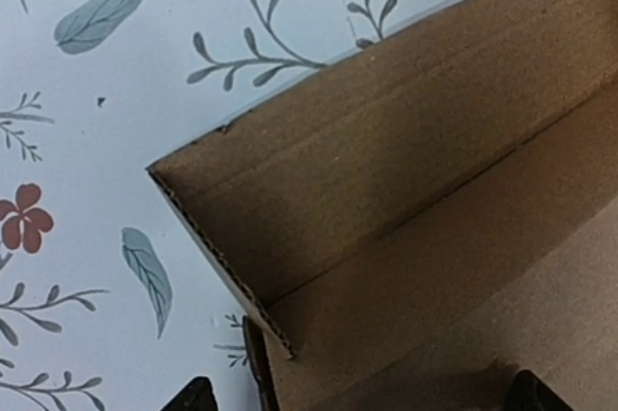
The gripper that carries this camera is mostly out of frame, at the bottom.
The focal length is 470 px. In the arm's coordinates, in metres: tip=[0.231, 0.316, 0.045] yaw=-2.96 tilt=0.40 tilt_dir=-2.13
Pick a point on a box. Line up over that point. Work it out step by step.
Box: pixel (542, 184)
Where the gripper would land: (361, 401)
Error right in the image ≈ 0.053 m
Error up in the image ≈ 0.041 m
Image right, in the arm's axes = (cos(yaw), sin(yaw)) = (cos(-2.96), sin(-2.96)) = (-0.984, -0.181)
Image up, in the arm's axes = (-sin(yaw), cos(yaw)) = (0.181, -0.984)
Move = error right · image right + error up · image up = 0.053 · (-0.984, -0.181) + 0.041 · (0.181, -0.984) = (-0.045, -0.050) m
Goal = tip + move = (0.231, 0.316) + (-0.045, -0.050) = (0.186, 0.266) m
Length of the move = √((-0.045)² + (-0.050)²) = 0.067 m
Lined up before the move (within 0.02 m)? 0.067 ≥ 0.02, so no
